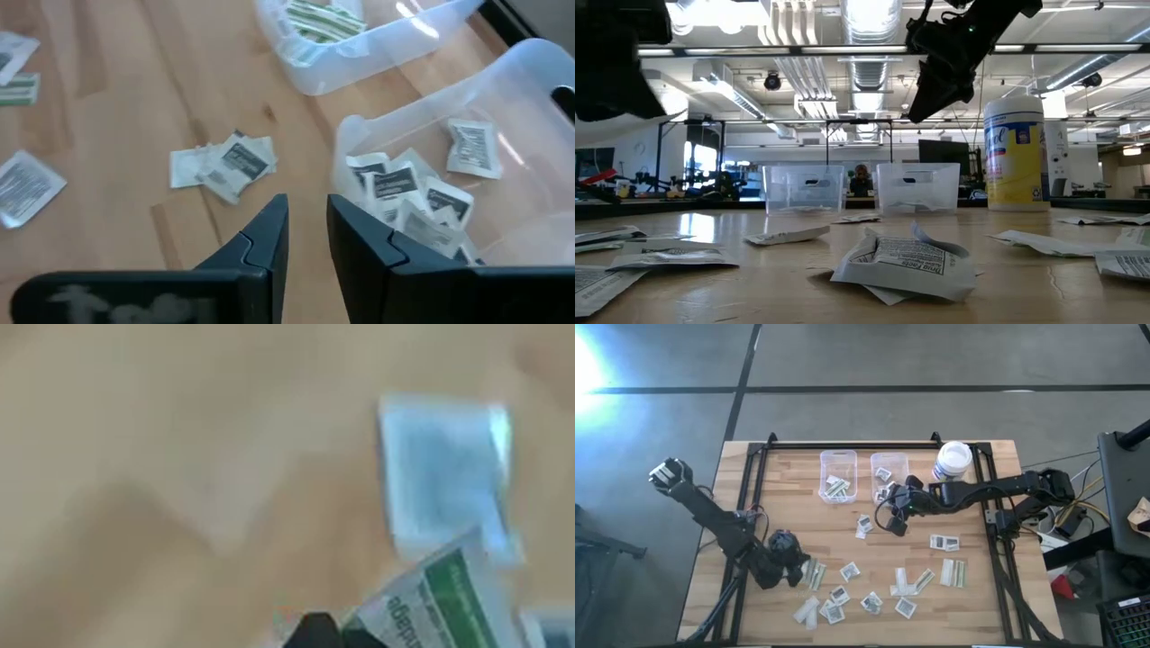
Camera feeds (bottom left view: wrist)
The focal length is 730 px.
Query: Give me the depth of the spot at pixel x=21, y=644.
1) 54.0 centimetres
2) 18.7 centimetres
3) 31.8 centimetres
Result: 2)
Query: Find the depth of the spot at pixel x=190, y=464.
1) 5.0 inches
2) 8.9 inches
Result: 2)
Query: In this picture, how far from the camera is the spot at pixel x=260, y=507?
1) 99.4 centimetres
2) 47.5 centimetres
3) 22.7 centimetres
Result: 3)
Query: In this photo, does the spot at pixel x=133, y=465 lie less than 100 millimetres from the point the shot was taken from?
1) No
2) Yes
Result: 1)
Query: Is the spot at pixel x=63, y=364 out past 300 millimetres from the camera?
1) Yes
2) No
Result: 2)
